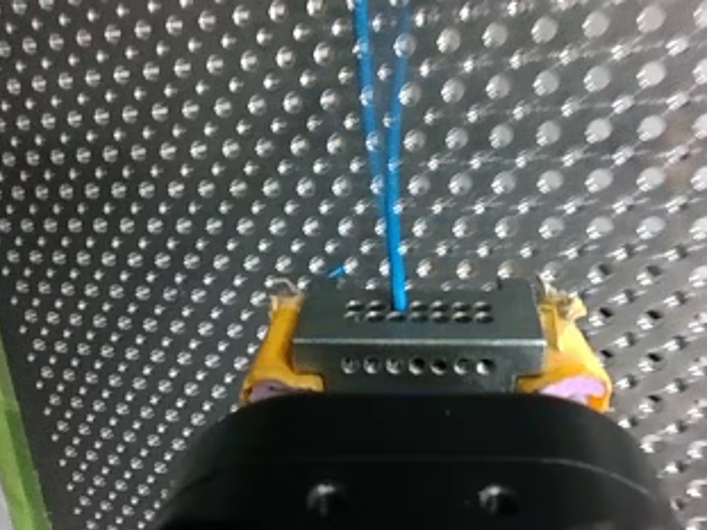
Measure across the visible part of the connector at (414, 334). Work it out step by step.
Real size ≈ 4.2 cm
Edge pixels: (292, 334), (542, 334)
Size in the image = 542 - 292 = 250 px
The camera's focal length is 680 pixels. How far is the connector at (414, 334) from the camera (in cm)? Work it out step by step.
Depth = focal length * real size / size in the image = 680 * 4.2 / 250 = 11.4 cm
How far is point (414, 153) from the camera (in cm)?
30.8
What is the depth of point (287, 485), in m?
0.075
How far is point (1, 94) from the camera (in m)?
0.391
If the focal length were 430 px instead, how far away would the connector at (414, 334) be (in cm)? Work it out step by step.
Depth = focal length * real size / size in the image = 430 * 4.2 / 250 = 7.2 cm
